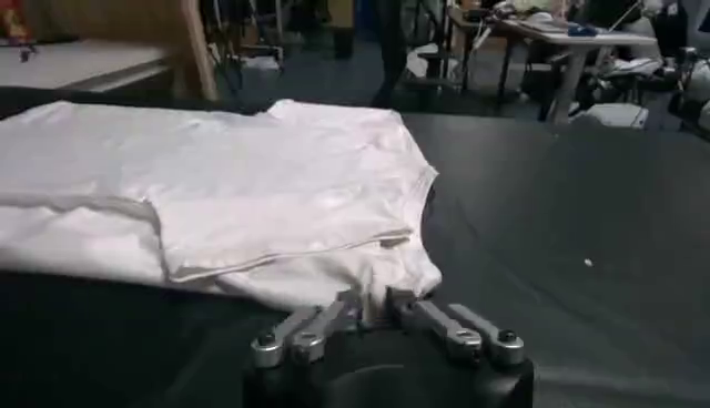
lens-to-point at (149, 54) distance (cm) = 106.3
lens-to-point at (594, 40) distance (cm) = 126.8
lens-to-point at (544, 310) distance (cm) = 23.3
lens-to-point at (650, 379) distance (cm) = 19.3
lens-to-point at (688, 343) distance (cm) = 21.2
lens-to-point at (134, 78) distance (cm) = 99.0
depth of the point at (202, 141) (cm) = 45.4
Distance (the point at (594, 40), the point at (544, 310)) (cm) = 142.4
